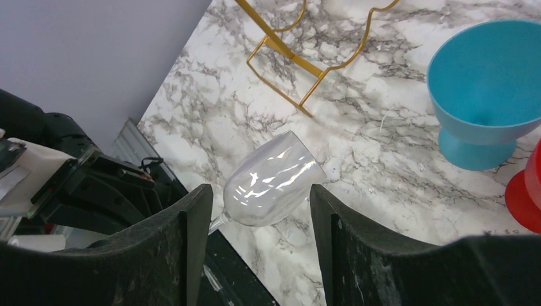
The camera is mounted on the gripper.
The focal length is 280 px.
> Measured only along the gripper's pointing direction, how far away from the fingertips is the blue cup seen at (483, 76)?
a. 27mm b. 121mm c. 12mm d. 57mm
b
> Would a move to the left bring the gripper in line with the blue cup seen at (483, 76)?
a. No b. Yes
a
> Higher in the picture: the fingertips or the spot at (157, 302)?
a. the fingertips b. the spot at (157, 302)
a
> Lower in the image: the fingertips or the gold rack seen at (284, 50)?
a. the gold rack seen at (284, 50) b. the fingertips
b
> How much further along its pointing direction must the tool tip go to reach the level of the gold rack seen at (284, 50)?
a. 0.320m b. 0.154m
a
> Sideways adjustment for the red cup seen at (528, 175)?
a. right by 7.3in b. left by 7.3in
a
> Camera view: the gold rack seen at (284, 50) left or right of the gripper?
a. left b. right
b
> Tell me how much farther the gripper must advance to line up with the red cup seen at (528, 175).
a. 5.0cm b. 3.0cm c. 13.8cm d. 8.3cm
b
